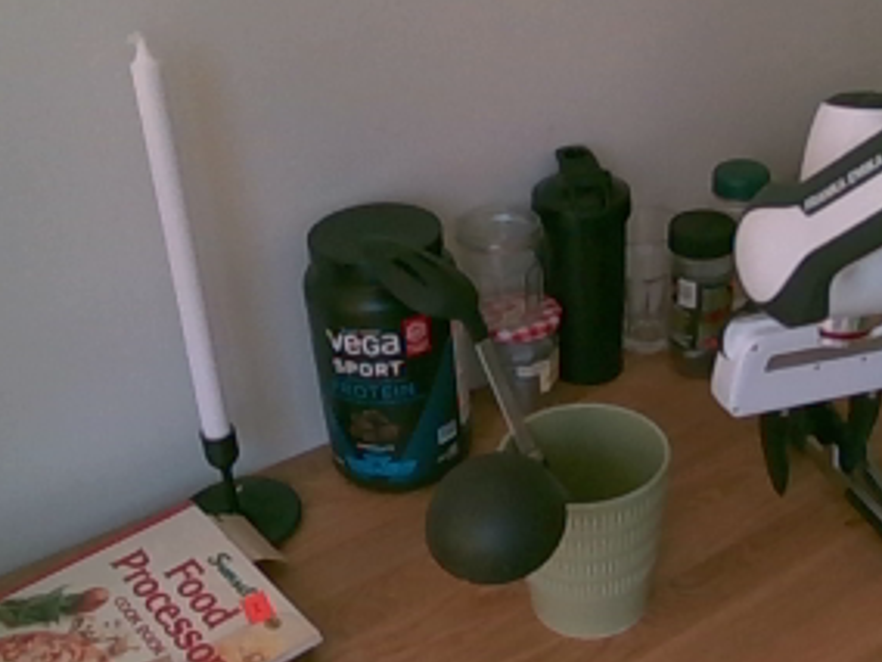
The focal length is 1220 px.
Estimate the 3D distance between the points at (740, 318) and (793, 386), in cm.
7.7
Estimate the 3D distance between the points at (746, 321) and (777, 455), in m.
0.136
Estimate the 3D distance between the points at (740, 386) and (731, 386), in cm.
0.7
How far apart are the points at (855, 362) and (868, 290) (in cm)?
19.3
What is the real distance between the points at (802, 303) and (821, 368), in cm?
19.8
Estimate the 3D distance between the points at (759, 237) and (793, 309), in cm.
5.3
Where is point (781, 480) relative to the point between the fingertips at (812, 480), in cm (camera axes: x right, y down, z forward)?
-3.2, -0.4, -3.0
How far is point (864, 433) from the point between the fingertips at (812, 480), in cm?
6.2
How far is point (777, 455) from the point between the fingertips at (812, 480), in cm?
6.4
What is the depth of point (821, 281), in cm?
78.0
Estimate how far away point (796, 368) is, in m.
0.975
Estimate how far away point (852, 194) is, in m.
0.729
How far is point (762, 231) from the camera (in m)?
0.811
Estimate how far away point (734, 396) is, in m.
0.965
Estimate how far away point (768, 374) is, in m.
0.967
